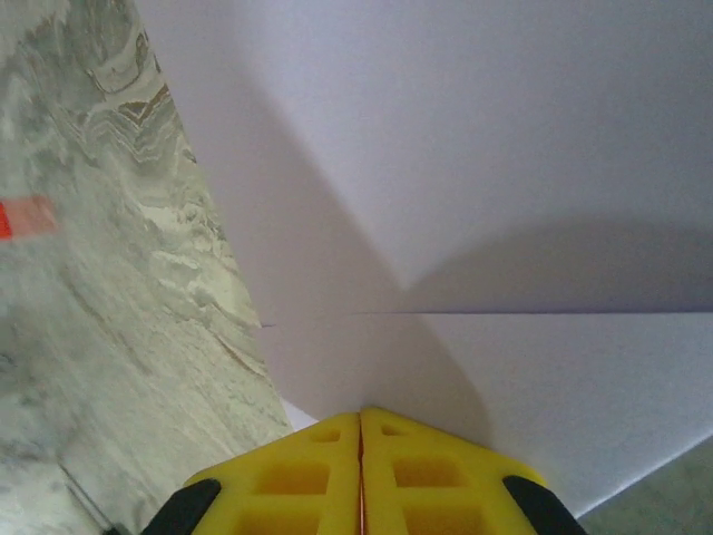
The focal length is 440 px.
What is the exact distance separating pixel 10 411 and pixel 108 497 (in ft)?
0.840

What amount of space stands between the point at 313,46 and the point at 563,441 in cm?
7.6

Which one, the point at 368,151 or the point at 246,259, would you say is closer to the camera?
the point at 368,151

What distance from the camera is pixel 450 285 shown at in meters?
0.070

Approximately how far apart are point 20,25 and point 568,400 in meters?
0.251

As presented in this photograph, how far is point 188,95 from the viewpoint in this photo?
0.353 feet

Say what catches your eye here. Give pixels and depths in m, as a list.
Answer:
- paper (479, 167): 0.062 m

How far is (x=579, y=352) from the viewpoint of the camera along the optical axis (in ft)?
0.192

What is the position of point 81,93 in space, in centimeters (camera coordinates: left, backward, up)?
(10.3, -16.0, 6.5)

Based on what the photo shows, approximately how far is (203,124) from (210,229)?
0.092 feet

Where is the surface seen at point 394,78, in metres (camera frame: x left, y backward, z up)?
(-0.006, -0.067, 0.029)

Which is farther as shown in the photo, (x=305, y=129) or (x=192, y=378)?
(x=192, y=378)

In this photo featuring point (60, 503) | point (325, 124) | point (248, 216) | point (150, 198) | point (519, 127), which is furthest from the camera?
point (60, 503)

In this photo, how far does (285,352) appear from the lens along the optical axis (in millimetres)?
108

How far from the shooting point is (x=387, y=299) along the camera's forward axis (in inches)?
3.16

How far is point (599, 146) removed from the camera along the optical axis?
0.167ft

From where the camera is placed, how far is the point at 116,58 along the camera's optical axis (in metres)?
0.133

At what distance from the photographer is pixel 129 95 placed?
0.436 feet
